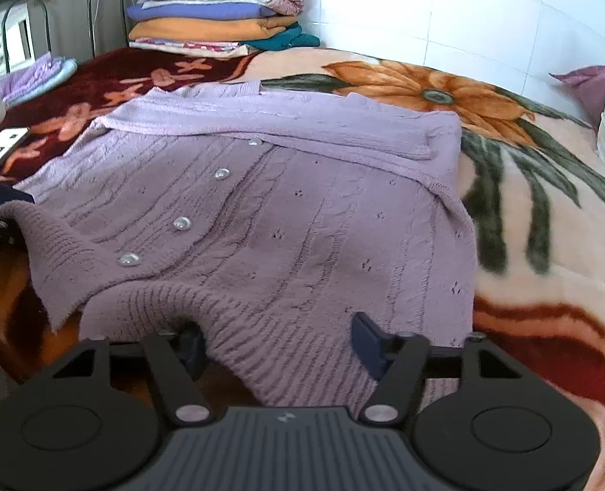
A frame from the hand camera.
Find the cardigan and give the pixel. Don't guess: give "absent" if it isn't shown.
288,232
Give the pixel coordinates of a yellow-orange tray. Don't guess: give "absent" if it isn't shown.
absent
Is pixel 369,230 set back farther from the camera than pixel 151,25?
No
